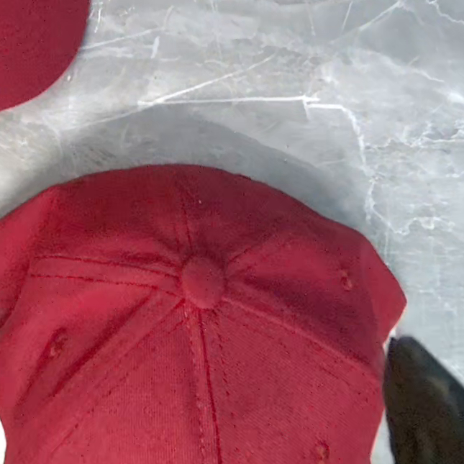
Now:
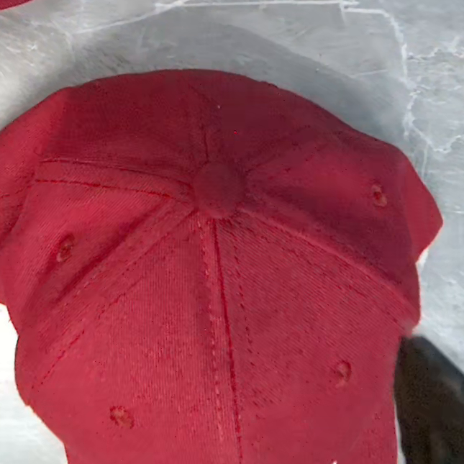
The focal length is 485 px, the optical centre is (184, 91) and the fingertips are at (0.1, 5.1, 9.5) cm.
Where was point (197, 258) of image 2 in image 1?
[185, 347]
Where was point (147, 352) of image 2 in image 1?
[139, 443]
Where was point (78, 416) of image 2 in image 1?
out of view
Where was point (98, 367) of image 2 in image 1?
[91, 462]
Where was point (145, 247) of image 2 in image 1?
[136, 338]
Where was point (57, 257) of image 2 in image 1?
[51, 352]
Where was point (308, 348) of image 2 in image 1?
[289, 431]
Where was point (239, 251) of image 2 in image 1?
[223, 339]
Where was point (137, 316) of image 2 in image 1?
[129, 407]
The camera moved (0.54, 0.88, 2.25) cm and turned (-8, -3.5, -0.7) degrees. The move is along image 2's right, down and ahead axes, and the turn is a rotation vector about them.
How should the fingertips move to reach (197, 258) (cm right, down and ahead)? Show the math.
Match in image 1: (185, 347)
Lens distortion: small
With the camera's turn undone = (185, 347) rotated by (8, 3.5, 0.7) degrees = (211, 266)
Shift in x = 211 - 197 = 14 px
Pixels from centre = 211 - 184 = 27 px
Depth = (focal length × move right - pixels from centre × move ahead) / shift = (485 × 0.54 - 27 × 2.25) / 14 = (261.9 - 60.75) / 14 = 201.15 / 14 = 14.4 cm
Right of the camera ≈ 0.4 cm
Down from the camera ≈ 4.6 cm
Offset = (right, down, depth) - fingertips = (0.4, 4.6, 14.4) - (0.1, 5.1, 9.5) = (0.3, -0.5, 4.9) cm
Would the fingertips close on that exact spot? no
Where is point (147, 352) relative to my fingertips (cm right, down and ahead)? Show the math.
Match in image 1: (139, 443)
Lens distortion: small
With the camera's turn undone = (139, 443) rotated by (8, 3.5, 0.7) degrees = (168, 347)
Shift in x = 168 - 147 = 21 px
Pixels from centre = 168 - 184 = -16 px
Depth = (focal length × move right - pixels from centre × move ahead) / shift = (485 × 0.54 - (-16) × 2.25) / 21 = (261.9 - (-36)) / 21 = 297.9 / 21 = 14.2 cm
Right of the camera ≈ -1.1 cm
Down from the camera ≈ 7.1 cm
Offset = (right, down, depth) - fingertips = (-1.1, 7.1, 14.2) - (0.1, 5.1, 9.5) = (-1.2, 2.0, 4.7) cm
Would the fingertips close on that exact spot? no
